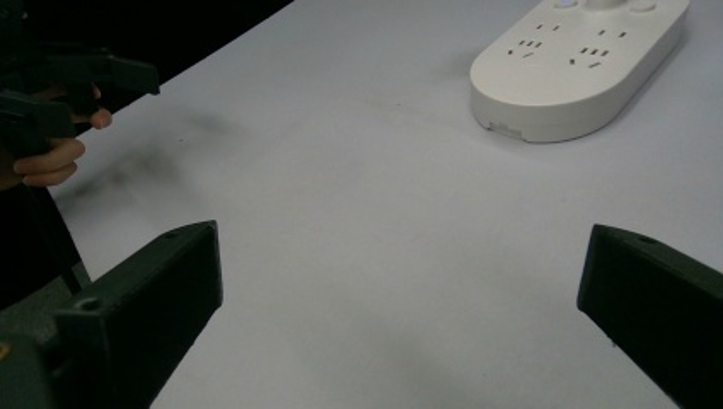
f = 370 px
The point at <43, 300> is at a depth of 113 cm.
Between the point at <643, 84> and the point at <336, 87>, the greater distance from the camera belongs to the point at <336, 87>.
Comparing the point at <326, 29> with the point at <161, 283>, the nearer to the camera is the point at <161, 283>.
